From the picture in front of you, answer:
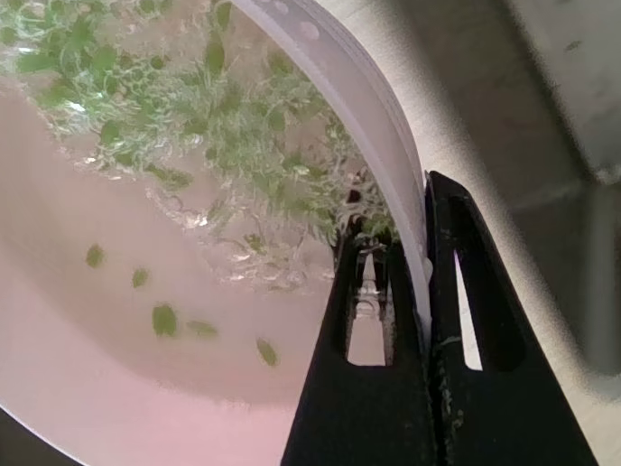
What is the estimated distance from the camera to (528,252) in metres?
0.299

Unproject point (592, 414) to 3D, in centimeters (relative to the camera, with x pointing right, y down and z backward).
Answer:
(15.1, 9.7, -30.1)

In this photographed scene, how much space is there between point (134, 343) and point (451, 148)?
0.575ft

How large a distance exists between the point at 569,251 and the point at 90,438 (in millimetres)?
286

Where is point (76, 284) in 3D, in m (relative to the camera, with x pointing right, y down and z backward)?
(-0.080, 0.017, -0.206)

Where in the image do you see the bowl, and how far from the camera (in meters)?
(46,249), 0.203 meters

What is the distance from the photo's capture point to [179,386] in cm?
20.3

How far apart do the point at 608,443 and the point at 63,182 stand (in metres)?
0.293

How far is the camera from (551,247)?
12.94 inches

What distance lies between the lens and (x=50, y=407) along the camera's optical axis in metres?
0.190

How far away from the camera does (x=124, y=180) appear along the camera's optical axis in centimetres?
19.8

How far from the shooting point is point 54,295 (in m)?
0.204

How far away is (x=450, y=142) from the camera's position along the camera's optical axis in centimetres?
28.8

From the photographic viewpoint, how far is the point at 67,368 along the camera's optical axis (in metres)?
0.198
